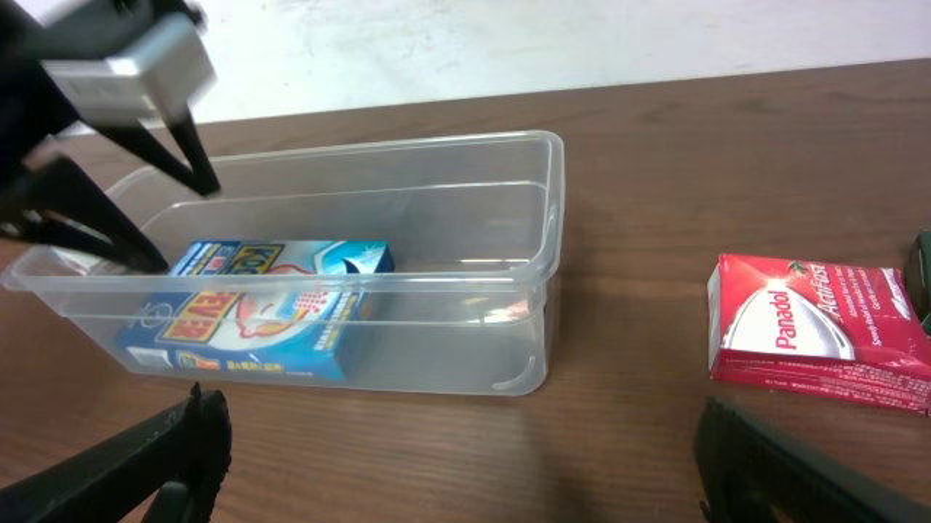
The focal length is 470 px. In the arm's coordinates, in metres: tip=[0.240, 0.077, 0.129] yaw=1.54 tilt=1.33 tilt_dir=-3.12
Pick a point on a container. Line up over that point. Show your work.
Container: pixel (454, 196)
Where the gripper would land: below the picture
Error right in the picture ≈ -0.023 m
Error up in the picture ≈ 0.222 m
Picture right, in the arm's axes = (cos(yaw), sin(yaw)) = (cos(1.54), sin(1.54)) = (0.031, 1.000)
Picture up, in the arm's axes = (-sin(yaw), cos(yaw)) = (-1.000, 0.031)
Move = error right · picture right + error up · picture up = -0.023 · (0.031, 1.000) + 0.222 · (-1.000, 0.031) = (-0.223, -0.016) m
New position = tip + move = (0.240, 0.077) + (-0.223, -0.016) = (0.017, 0.061) m
Length of the move = √((-0.223)² + (-0.016)²) = 0.224 m
Lined up before the move (within 0.02 m)? 0.224 ≥ 0.02, so no
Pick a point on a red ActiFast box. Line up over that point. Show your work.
Red ActiFast box: pixel (819, 334)
Where the gripper would land: below the picture
Error right in the picture ≈ 0.145 m
Error up in the picture ≈ 0.098 m
Picture right, in the arm's axes = (cos(yaw), sin(yaw)) = (cos(1.54), sin(1.54)) = (0.031, 1.000)
Picture up, in the arm's axes = (-sin(yaw), cos(yaw)) = (-1.000, 0.031)
Move = error right · picture right + error up · picture up = 0.145 · (0.031, 1.000) + 0.098 · (-1.000, 0.031) = (-0.094, 0.148) m
New position = tip + move = (0.240, 0.077) + (-0.094, 0.148) = (0.146, 0.225) m
Length of the move = √((-0.094)² + 0.148²) = 0.175 m
Lined up before the move (within 0.02 m)? 0.175 ≥ 0.02, so no
